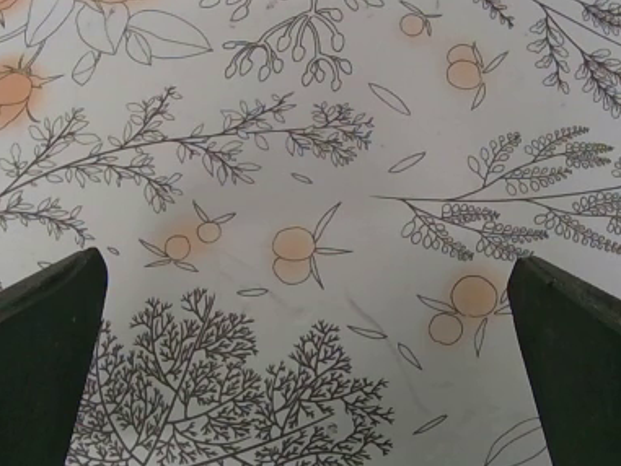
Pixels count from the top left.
What is the distance between the spot at 369,302 and the spot at 110,222, measured point to point in cm? Use a full sentence.

The direct distance between the spot at 369,302 and the spot at 110,222 works out to 7.1 cm.

Can you tell me whether the spot at 110,222 or the spot at 582,323 is closer to the camera? Use a full sentence.

Of the spot at 110,222 and the spot at 582,323, the shallower in depth is the spot at 582,323.

How far is the spot at 481,193 from where the picture was taken in cm? Use a full sentence.

The range from the camera to the spot at 481,193 is 16.8 cm.

How far apart, point to point, are the spot at 103,439 and the spot at 481,116 in cm? Use a full sentence.

The spot at 103,439 and the spot at 481,116 are 12.8 cm apart.

Report the depth value at the spot at 103,439. Give it in cm. Use a full sentence.

Seen from the camera, the spot at 103,439 lies at a depth of 16.2 cm.

